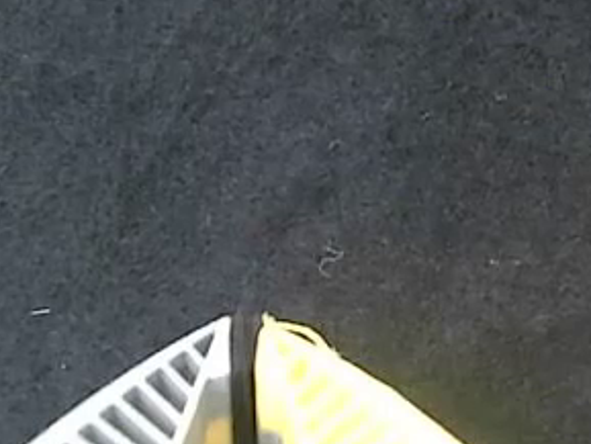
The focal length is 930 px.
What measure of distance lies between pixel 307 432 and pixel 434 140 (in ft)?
0.24

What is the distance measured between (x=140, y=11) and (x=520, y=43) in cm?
7.2

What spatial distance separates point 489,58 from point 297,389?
0.276 ft

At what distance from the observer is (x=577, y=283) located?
0.523ft

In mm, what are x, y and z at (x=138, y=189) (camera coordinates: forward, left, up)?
(165, 28, 6)

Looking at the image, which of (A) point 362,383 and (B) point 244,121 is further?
(B) point 244,121

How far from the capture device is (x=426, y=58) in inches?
6.79

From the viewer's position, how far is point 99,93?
170mm

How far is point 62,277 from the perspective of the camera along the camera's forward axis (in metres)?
0.16

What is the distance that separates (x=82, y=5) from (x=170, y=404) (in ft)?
0.30

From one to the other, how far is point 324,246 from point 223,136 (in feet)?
0.09

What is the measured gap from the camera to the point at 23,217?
16.3cm

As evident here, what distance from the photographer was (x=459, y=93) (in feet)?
0.56

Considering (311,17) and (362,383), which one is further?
(311,17)

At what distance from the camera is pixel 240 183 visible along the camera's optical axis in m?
0.17

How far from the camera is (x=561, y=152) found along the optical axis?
16.7cm

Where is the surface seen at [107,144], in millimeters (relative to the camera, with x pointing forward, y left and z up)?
(167, 34, 14)

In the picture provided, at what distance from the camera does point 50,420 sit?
0.501 ft

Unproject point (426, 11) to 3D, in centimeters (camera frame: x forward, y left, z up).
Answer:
(17.6, -2.5, 4.0)

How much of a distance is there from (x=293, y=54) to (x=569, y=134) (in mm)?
52

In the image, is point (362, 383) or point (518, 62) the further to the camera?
point (518, 62)
